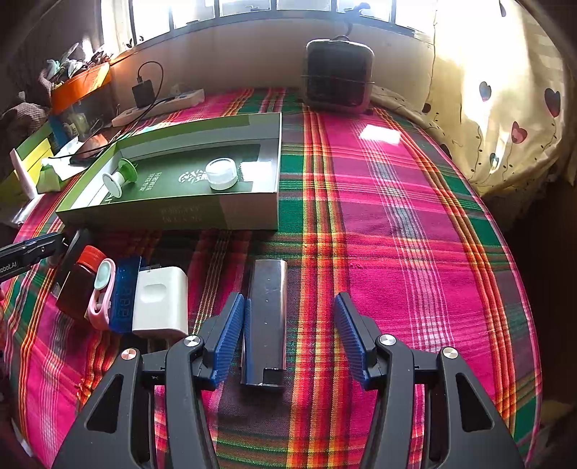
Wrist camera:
Input: Given the small dark heater located at <337, 78> and the white adapter located at <161, 301>, return the one farther from the camera. Tell me briefly.
Output: The small dark heater is farther.
Input: How wide is the dark metallic bar located at <267, 321> from the gripper's point of view? Tell me briefly.
Output: Somewhere near 2.1 cm.
Input: How far does the camera sit from the dark metallic bar located at <267, 321>? Tell me briefly.
Output: Estimated at 10.7 cm.
Input: What is the true 3D distance from the white adapter located at <161, 301> to the dark metallic bar located at <267, 321>? Tell me briefly.
Output: About 6.0 cm apart.
